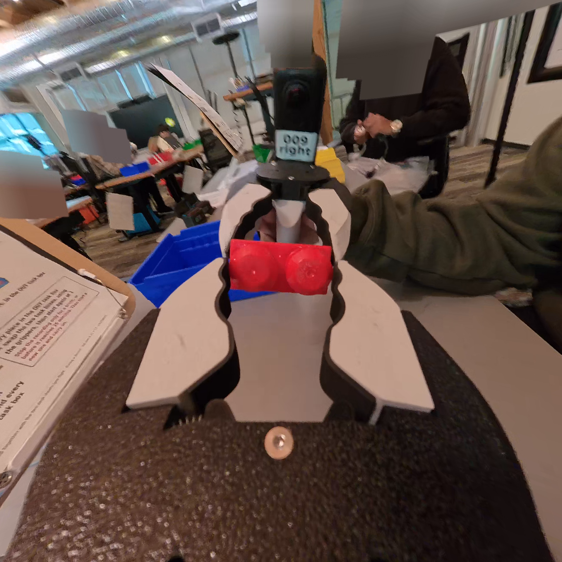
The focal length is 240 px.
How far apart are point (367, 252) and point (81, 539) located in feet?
1.144

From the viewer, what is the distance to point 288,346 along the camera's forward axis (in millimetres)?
358

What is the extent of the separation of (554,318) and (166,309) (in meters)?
0.437

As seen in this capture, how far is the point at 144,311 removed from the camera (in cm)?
53.2

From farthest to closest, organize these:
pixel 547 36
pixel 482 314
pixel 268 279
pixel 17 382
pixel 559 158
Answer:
pixel 547 36
pixel 482 314
pixel 559 158
pixel 17 382
pixel 268 279

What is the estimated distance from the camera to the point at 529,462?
201 mm

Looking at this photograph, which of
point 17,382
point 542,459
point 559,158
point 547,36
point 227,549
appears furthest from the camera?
point 547,36

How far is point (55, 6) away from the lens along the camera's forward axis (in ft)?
13.141

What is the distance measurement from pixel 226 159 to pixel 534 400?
15.753 feet

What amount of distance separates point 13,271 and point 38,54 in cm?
717.2

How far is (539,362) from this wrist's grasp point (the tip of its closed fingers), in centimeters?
32.3

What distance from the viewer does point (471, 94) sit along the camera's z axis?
2.921m

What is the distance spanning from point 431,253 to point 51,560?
0.388 m

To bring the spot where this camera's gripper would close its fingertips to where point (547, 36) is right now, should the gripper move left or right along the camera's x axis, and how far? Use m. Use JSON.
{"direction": "right", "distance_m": 0.539}

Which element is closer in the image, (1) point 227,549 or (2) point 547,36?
(1) point 227,549

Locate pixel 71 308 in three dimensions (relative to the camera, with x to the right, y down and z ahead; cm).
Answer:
(-27.3, 3.6, 30.8)

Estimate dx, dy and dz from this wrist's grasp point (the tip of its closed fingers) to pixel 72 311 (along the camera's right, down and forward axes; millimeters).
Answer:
(-271, 50, 164)

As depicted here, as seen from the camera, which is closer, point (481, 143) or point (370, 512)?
point (370, 512)

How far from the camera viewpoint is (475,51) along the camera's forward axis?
8.951 ft

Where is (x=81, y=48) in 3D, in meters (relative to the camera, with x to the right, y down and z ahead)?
(-3.695, -4.307, 4.362)

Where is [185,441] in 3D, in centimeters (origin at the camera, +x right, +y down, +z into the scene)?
(-2.0, 3.3, 4.9)

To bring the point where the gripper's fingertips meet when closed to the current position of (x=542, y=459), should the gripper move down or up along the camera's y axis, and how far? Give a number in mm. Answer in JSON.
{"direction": "down", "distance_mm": 162}

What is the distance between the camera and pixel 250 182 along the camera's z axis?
220 millimetres

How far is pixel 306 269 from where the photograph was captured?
12.3cm

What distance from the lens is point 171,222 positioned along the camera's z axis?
3519 millimetres

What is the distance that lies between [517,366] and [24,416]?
0.504 metres

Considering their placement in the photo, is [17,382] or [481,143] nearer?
[17,382]
